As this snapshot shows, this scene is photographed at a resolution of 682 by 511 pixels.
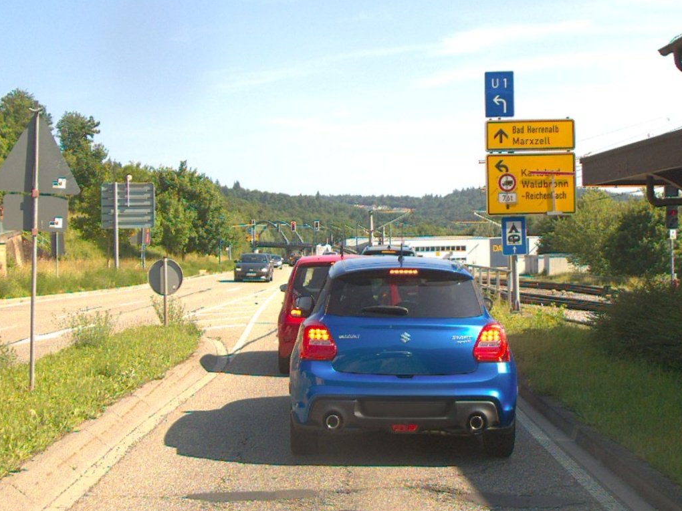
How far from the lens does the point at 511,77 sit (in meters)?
21.9

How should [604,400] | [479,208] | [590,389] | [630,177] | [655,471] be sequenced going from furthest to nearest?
[479,208] → [630,177] → [590,389] → [604,400] → [655,471]

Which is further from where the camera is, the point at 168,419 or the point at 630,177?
the point at 630,177

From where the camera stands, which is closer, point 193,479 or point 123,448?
point 193,479

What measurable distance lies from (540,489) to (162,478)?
2.66 m

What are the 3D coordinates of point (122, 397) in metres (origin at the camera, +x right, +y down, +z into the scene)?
(-2.08, 1.29, 10.25)

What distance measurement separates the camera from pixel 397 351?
25.8 feet

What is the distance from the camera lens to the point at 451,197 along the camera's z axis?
2195 cm

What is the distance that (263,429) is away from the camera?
377 inches

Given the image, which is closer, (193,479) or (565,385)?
(193,479)

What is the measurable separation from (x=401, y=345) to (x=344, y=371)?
1.50ft

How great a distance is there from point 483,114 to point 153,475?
15.7 metres

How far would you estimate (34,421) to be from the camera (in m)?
8.41

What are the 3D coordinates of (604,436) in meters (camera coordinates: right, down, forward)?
(2.05, 1.35, 8.44)

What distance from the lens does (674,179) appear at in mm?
15572

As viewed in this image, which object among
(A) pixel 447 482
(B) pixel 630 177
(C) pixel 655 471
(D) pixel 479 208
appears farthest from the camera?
(D) pixel 479 208

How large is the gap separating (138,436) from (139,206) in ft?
180

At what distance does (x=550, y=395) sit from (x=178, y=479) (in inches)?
187

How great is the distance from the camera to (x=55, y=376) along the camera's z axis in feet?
36.3

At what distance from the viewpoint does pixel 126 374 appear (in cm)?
1150

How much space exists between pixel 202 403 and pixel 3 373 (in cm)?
216

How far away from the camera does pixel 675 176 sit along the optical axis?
15.5 meters

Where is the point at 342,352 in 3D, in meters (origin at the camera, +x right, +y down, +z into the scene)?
(0.01, 0.69, 8.05)
